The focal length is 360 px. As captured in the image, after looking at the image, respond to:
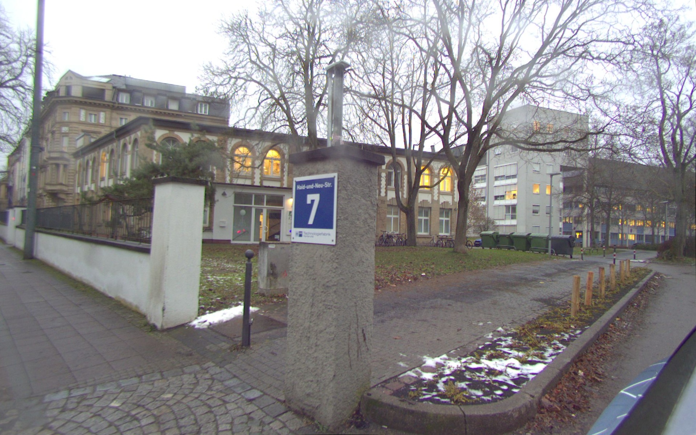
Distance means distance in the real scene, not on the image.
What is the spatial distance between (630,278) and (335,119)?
38.1 feet

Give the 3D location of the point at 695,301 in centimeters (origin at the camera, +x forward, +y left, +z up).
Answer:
(821, -803, -194)

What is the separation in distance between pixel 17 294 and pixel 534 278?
38.0 ft

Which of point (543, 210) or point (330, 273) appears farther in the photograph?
point (543, 210)

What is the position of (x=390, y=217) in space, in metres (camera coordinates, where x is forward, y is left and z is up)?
(29.98, -3.90, -0.31)

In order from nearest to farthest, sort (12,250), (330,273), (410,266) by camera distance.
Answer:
(330,273)
(410,266)
(12,250)

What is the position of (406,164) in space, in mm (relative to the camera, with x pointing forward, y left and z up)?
(29770, -5210, 3925)

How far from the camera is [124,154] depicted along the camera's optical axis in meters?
27.0

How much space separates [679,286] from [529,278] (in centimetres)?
519

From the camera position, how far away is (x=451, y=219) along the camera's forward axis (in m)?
31.4

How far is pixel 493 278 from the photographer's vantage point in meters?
9.52

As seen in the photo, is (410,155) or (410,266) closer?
(410,266)

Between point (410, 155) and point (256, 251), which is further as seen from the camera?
point (410, 155)

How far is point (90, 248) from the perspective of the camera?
7.54 metres

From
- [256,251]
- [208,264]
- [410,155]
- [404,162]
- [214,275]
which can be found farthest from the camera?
[404,162]

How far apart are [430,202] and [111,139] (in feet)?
86.3

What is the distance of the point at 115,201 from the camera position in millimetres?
6998

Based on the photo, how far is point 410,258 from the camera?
14.2m

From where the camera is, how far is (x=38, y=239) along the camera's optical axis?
40.3 ft

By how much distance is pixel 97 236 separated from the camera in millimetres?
7527

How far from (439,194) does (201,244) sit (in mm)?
27816

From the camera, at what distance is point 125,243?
230 inches

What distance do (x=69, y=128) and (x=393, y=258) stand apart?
162 feet
